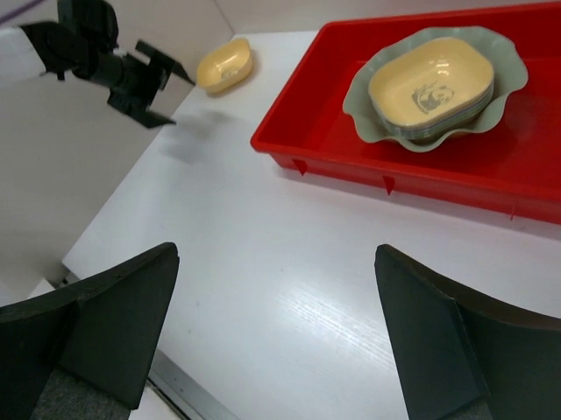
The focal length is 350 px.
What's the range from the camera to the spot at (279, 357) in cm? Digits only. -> 42.0
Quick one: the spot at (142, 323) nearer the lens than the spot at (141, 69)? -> Yes.
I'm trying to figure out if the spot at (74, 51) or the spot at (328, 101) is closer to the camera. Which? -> spot at (74, 51)
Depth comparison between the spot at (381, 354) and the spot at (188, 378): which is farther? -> spot at (188, 378)
